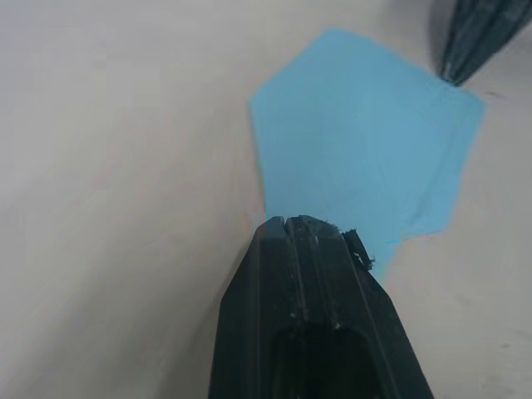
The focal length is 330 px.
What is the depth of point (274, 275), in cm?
6.2
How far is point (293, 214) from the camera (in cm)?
9.8
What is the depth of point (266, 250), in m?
0.07
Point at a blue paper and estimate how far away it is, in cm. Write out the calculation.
Pixel: (364, 137)
Endpoints: (254, 95), (455, 201)
Span in the image = sqrt((455 - 254)**2 + (201 - 95)**2) = 227 px
Physical span ~ 8.1 cm
Distance = focal length * physical span / span in the image = 330 * 8.1 / 227 = 11.8 cm
